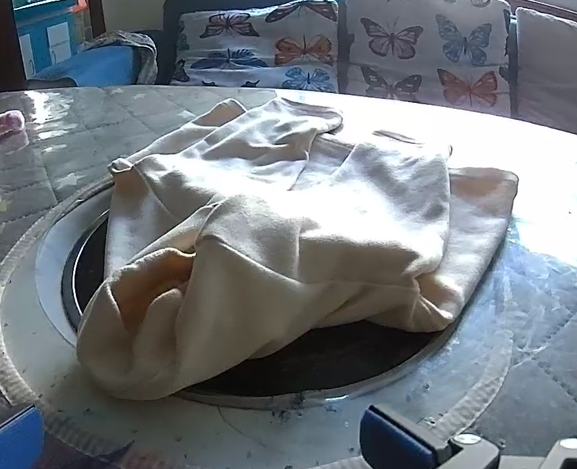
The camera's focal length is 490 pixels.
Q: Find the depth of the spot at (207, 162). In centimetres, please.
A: about 33.6 centimetres
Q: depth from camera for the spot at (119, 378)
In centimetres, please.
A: about 17.5 centimetres
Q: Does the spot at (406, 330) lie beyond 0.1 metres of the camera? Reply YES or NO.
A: YES
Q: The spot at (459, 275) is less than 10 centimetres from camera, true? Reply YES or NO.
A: NO
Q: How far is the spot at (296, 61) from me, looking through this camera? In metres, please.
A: about 1.666 metres
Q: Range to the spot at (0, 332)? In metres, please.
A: about 0.207 metres
